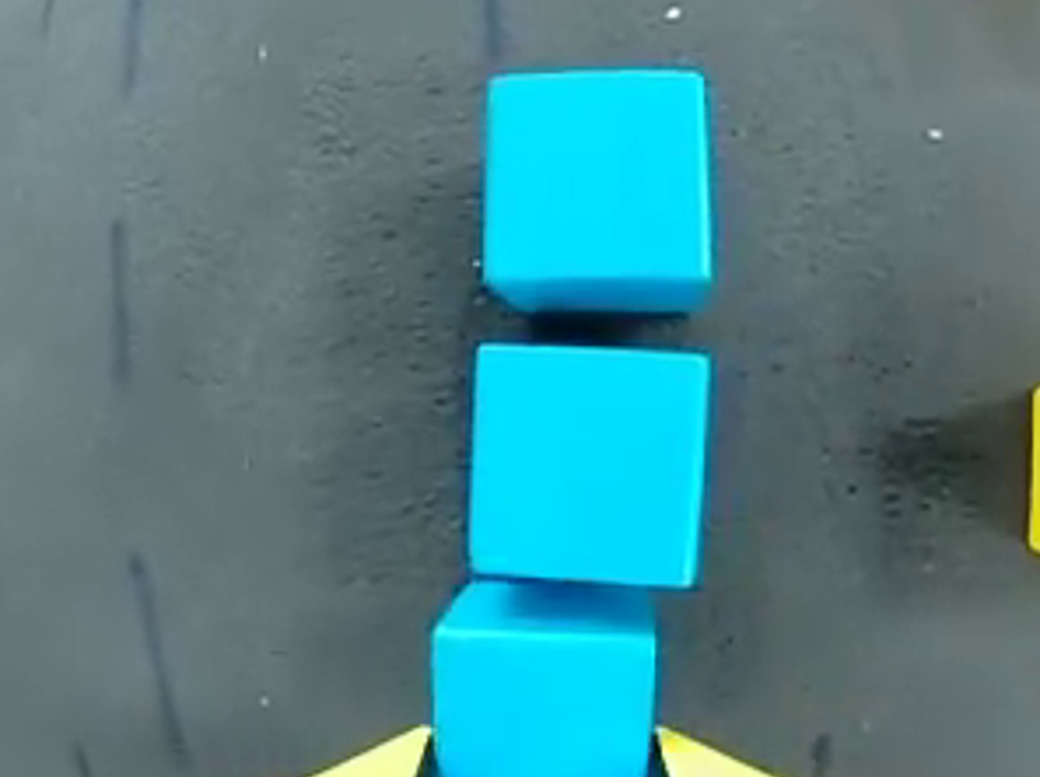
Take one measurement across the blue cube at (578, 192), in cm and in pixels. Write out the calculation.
True span ~ 2.9 cm
Edge pixels: (484, 192), (709, 192)
Span in the image = 709 - 484 = 225 px
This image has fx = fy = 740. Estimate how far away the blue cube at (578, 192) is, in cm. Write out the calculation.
Depth = focal length * true span / span in the image = 740 * 2.9 / 225 = 9.5 cm
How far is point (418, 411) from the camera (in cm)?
12.6
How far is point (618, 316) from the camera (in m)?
0.12
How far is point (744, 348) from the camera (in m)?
0.12
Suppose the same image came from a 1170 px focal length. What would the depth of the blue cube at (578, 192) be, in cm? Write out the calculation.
Depth = focal length * true span / span in the image = 1170 * 2.9 / 225 = 15.1 cm
